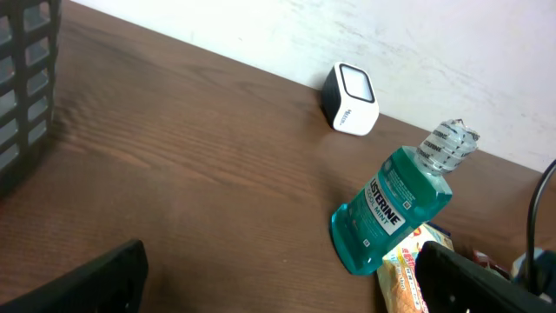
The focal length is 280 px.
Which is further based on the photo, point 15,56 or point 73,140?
point 73,140

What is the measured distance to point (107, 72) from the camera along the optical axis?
0.38m

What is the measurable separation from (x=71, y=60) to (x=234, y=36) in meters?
0.28

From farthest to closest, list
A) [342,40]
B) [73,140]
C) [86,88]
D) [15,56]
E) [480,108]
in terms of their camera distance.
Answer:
[480,108] > [342,40] > [86,88] > [73,140] > [15,56]

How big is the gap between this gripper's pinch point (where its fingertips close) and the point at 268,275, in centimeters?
18.3

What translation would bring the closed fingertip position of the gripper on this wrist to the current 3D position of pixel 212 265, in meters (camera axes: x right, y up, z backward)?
(-0.059, -0.061, -0.152)

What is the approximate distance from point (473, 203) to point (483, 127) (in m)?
0.32

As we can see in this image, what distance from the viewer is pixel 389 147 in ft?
1.87

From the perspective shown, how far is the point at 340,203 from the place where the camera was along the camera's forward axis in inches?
14.95

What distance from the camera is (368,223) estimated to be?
0.28 metres

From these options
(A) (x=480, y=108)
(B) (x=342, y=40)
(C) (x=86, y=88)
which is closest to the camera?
(C) (x=86, y=88)

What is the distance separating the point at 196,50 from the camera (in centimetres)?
53.9

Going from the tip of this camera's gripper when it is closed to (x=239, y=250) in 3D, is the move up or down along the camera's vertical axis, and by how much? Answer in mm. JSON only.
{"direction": "down", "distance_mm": 55}

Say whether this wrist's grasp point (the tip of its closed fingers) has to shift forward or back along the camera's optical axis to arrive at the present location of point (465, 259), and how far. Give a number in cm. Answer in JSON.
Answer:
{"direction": "back", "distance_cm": 1.7}

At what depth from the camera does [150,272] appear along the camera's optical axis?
223 mm

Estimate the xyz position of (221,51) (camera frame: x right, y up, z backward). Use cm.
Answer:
(-11.9, 21.3, -56.7)

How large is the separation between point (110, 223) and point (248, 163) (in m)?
0.17

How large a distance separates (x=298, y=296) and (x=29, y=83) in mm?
262

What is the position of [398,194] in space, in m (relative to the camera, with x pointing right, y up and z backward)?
(0.104, -0.032, -0.249)

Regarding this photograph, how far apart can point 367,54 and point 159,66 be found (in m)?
0.41

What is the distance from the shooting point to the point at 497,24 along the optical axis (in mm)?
574

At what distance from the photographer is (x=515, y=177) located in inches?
29.44

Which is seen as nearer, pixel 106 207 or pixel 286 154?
pixel 106 207

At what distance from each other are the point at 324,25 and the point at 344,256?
44.1 centimetres

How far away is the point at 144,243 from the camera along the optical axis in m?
0.24

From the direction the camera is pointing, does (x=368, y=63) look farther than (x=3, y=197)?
Yes

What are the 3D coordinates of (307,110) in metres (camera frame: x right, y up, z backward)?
(0.053, 0.090, -0.542)
